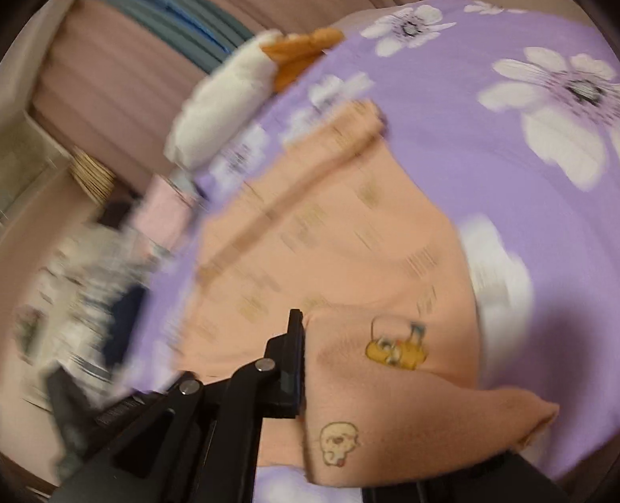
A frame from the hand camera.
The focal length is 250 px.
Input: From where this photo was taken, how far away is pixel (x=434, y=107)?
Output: About 19.8cm
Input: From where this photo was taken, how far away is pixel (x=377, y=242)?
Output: About 16.6cm
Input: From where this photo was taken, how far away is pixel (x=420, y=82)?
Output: About 24.0cm
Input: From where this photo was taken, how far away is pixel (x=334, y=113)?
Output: About 33.8cm
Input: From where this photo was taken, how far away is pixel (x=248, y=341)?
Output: About 20.3cm
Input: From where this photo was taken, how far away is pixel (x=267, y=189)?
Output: About 34.9cm
